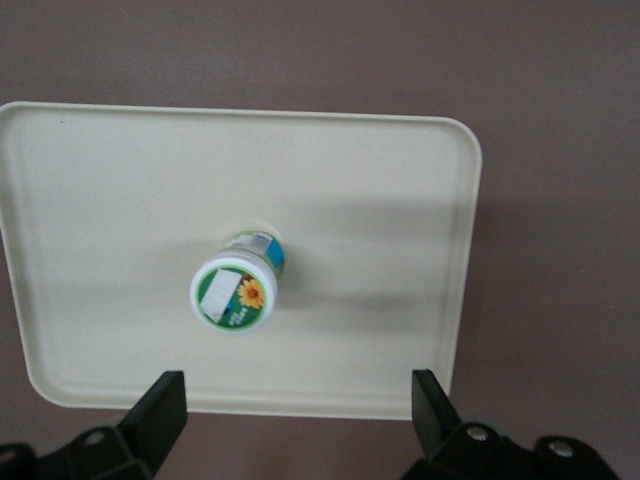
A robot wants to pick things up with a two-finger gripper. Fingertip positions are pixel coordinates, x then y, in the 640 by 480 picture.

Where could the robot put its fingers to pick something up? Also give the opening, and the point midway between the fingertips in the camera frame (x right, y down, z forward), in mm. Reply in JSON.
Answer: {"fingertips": [[194, 253], [288, 305]], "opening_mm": 76, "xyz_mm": [-58, 28, 273]}

